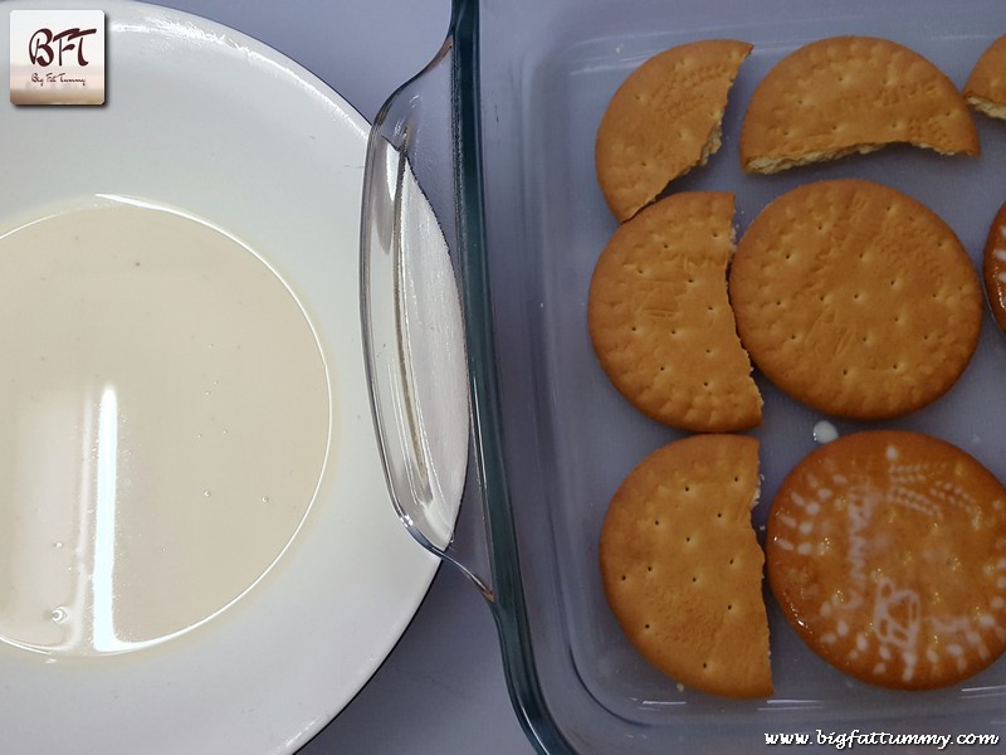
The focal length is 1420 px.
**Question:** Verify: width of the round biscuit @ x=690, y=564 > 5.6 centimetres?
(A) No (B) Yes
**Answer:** A

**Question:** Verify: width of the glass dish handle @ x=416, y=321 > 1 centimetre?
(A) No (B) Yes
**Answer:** B

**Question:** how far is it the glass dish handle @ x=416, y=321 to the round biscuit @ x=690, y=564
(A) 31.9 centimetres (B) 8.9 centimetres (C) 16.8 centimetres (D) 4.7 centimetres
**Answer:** B

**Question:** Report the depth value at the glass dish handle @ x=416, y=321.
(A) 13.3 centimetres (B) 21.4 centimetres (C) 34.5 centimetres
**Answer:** C

